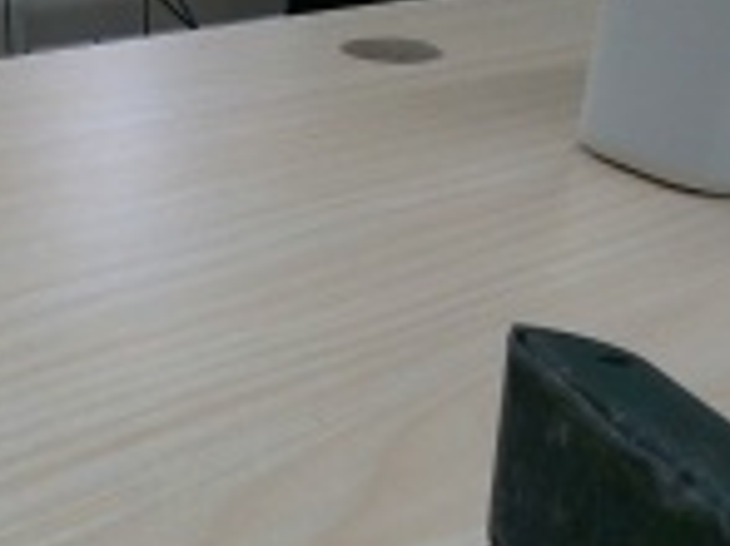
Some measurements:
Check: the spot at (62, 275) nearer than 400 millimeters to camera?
Yep
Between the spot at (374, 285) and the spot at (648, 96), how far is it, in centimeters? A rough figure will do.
About 14 centimeters.
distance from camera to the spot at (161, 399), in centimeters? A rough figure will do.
Depth: 23 centimeters.
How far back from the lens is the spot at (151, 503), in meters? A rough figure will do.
About 0.20 meters.
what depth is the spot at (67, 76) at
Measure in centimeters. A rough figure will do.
About 46 centimeters.
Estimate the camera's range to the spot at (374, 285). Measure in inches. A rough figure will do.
The camera is 12 inches from the spot at (374, 285).
